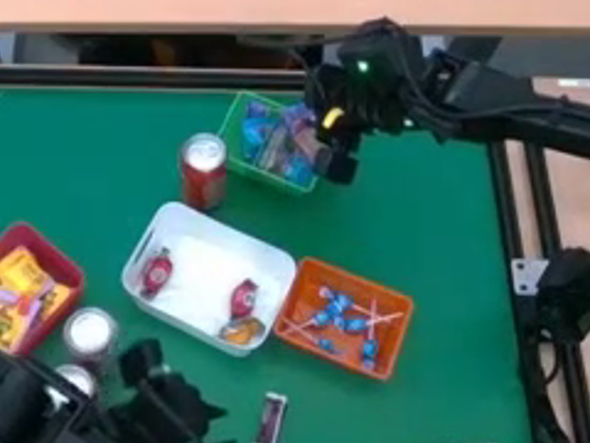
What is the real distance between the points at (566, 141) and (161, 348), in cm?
42.7
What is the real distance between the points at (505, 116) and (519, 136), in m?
0.028
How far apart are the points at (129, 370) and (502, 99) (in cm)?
44.6
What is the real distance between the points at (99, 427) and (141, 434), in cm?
3.7
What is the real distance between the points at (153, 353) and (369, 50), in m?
0.374
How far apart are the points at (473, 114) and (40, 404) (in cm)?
48.9
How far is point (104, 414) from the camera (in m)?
0.681
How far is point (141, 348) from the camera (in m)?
0.738
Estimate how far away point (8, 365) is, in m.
0.620
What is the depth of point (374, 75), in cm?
81.8
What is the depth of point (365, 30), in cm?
83.0
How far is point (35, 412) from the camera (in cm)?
62.6
